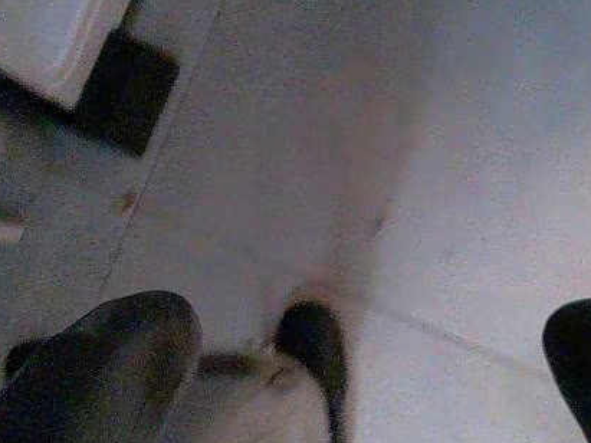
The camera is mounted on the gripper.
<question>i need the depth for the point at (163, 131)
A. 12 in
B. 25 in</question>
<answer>B.</answer>
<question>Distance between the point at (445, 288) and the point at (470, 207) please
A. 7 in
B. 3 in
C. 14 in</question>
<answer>B.</answer>
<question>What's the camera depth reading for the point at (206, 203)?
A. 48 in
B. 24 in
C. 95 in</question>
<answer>B.</answer>
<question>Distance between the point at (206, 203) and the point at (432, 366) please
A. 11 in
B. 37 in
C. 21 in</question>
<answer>A.</answer>
